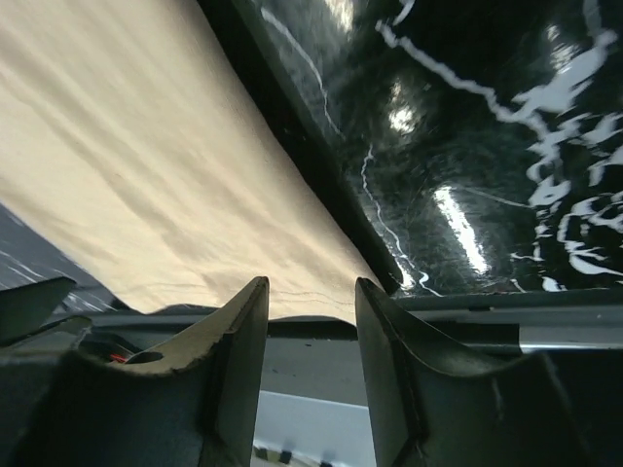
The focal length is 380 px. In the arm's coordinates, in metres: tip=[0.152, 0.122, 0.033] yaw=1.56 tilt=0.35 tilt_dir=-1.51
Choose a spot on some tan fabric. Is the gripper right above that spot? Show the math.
Tan fabric: pixel (143, 162)
Spot straight below the gripper: (331, 239)
Error right in the picture ~ -0.088 m
Error up in the picture ~ 0.018 m
Picture right, in the arm's axes = (cos(yaw), sin(yaw)) = (cos(1.56), sin(1.56)) = (0.011, 1.000)
Picture up, in the arm's axes = (-sin(yaw), cos(yaw)) = (-1.000, 0.011)
Move = error right * picture right + error up * picture up = -0.088 * (0.011, 1.000) + 0.018 * (-1.000, 0.011) = (-0.019, -0.088) m
Target = tip + move = (0.152, 0.122) + (-0.019, -0.088) = (0.133, 0.034) m
Distance to move = sqrt((-0.019)**2 + (-0.088)**2) = 0.090 m
Lined up (within 0.02 m)? 0.090 >= 0.02, so no
